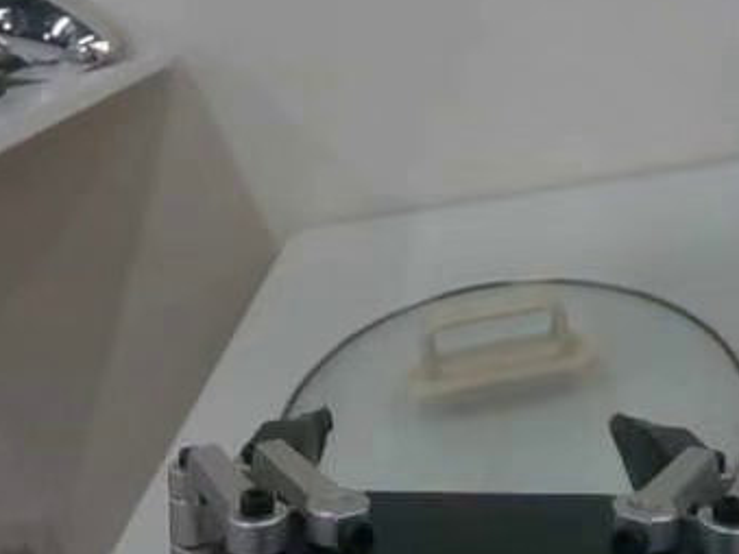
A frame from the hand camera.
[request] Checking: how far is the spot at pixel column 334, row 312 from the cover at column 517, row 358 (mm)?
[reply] 213
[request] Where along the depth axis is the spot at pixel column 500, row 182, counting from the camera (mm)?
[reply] 719
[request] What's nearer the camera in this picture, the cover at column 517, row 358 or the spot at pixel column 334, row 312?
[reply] cover at column 517, row 358
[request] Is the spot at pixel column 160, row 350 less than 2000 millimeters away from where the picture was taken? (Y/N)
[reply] Y
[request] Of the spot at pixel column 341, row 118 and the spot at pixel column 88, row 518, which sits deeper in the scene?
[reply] spot at pixel column 88, row 518
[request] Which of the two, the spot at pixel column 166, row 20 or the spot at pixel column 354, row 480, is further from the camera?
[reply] spot at pixel column 166, row 20
